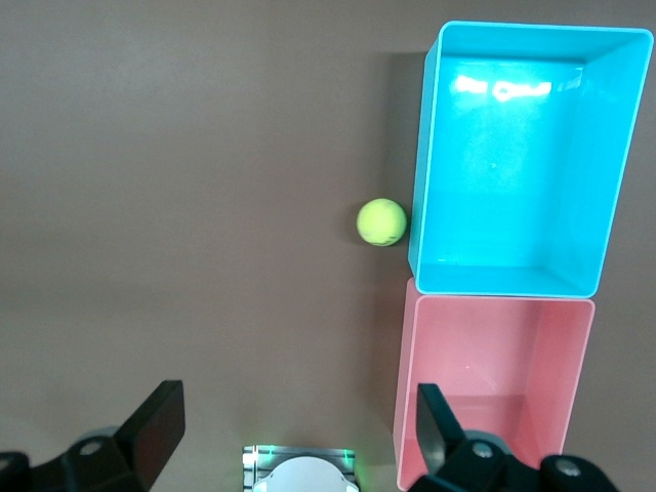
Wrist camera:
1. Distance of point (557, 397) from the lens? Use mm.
~583 mm
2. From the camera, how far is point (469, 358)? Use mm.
~646 mm
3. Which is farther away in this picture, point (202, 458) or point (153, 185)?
point (202, 458)
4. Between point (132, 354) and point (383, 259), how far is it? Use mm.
~430 mm
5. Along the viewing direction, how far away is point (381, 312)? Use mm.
~624 mm
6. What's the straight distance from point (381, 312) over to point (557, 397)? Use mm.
~286 mm
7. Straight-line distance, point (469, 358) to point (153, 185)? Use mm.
~559 mm
